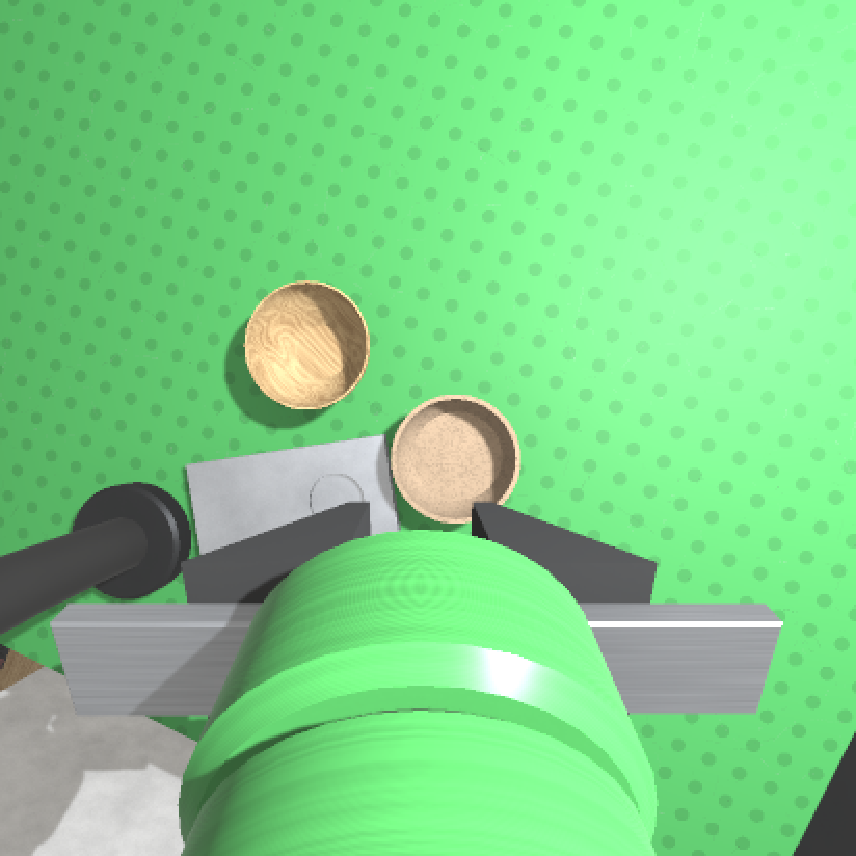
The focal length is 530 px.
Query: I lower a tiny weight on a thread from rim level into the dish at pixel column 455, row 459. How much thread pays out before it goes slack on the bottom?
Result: roughly 1 inch
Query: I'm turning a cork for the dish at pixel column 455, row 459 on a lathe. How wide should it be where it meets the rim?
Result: roughly 3 inches
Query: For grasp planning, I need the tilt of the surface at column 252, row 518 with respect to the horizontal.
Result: roughly 0 degrees
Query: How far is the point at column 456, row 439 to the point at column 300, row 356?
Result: roughly 5 inches
